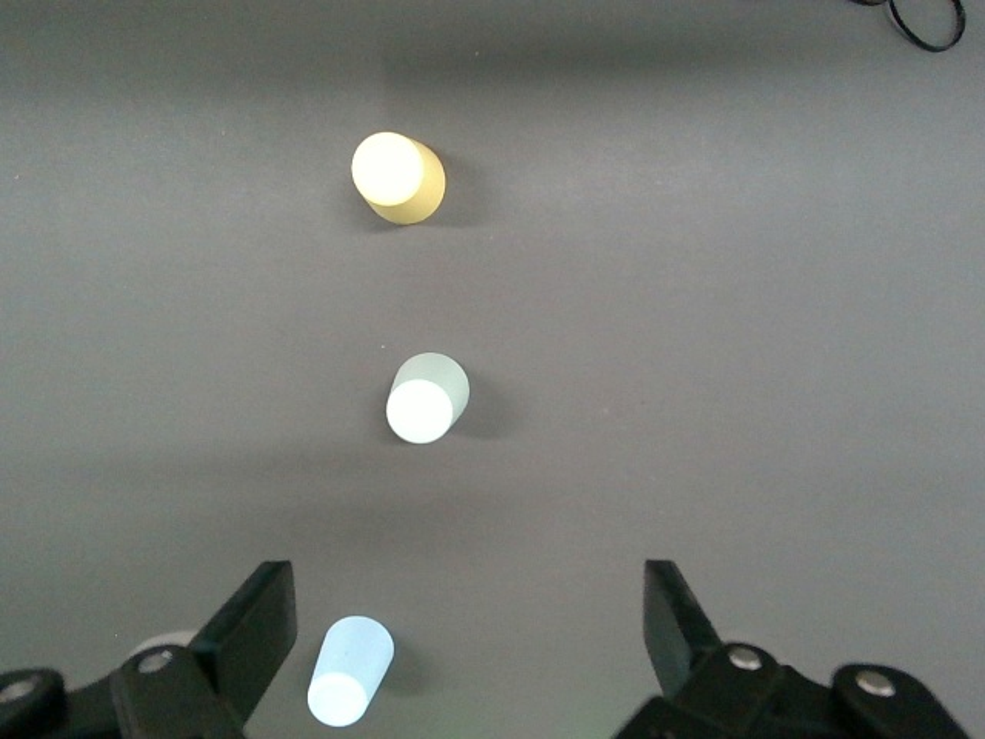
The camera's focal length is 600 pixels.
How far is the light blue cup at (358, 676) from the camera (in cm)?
60.0
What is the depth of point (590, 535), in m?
0.619
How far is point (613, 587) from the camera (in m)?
0.629
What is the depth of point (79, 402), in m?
0.600
